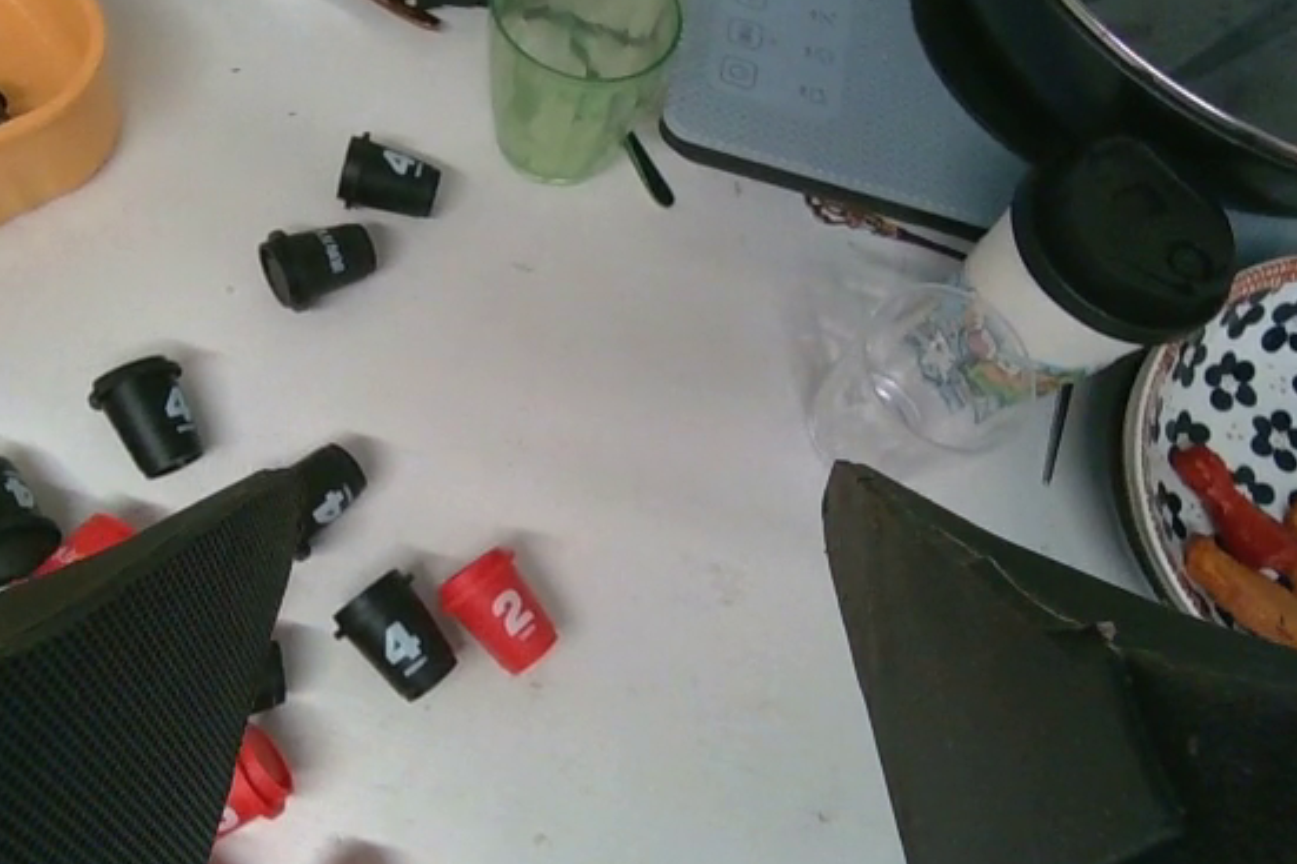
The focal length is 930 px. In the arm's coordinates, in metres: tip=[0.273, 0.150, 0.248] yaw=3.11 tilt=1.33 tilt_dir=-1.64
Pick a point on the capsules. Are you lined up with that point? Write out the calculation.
Capsules: at (502, 610)
Where the gripper would land, going straight down: (475, 689)
Offset right in the picture ≈ 0.008 m
Offset up in the picture ≈ 0.024 m
Picture right, in the arm's axes = (cos(yaw), sin(yaw)) = (cos(3.11), sin(3.11)) = (-1.000, 0.032)
Picture up, in the arm's axes = (-sin(yaw), cos(yaw)) = (-0.032, -1.000)
Move = offset right · picture right + offset up · picture up = 0.008 · (-1.000, 0.032) + 0.024 · (-0.032, -1.000) = (-0.009, -0.024) m
Target = tip + move = (0.273, 0.150) + (-0.009, -0.024) = (0.264, 0.126) m
Length of the move = √((-0.009)² + (-0.024)²) = 0.026 m
Lined up (within 0.02 m)? 0.026 ≥ 0.02, so no
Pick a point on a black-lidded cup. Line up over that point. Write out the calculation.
Black-lidded cup: at (1086, 262)
Where the gripper would land, going straight down: (475, 689)
Offset right in the picture ≈ 0.216 m
Offset up in the picture ≈ 0.139 m
Picture right, in the arm's axes = (cos(yaw), sin(yaw)) = (cos(3.11), sin(3.11)) = (-1.000, 0.032)
Picture up, in the arm's axes = (-sin(yaw), cos(yaw)) = (-0.032, -1.000)
Move = offset right · picture right + offset up · picture up = 0.216 · (-1.000, 0.032) + 0.139 · (-0.032, -1.000) = (-0.220, -0.132) m
Target = tip + move = (0.273, 0.150) + (-0.220, -0.132) = (0.053, 0.018) m
Length of the move = √((-0.220)² + (-0.132)²) = 0.257 m
Lined up before the move (within 0.02 m)? 0.257 ≥ 0.02, so no
